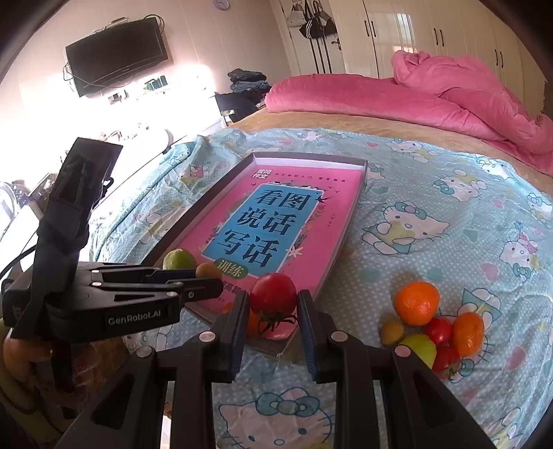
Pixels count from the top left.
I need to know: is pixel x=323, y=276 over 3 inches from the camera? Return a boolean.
True
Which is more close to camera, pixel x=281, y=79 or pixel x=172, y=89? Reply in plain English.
Pixel x=172, y=89 is nearer.
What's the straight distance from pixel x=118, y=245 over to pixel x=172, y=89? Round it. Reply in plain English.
The distance is about 50 inches.
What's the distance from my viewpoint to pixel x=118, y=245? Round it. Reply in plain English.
Looks like 13 inches.
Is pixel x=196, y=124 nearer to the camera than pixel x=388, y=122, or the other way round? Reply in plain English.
It looks like pixel x=388, y=122 is nearer.
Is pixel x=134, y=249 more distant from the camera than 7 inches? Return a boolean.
True
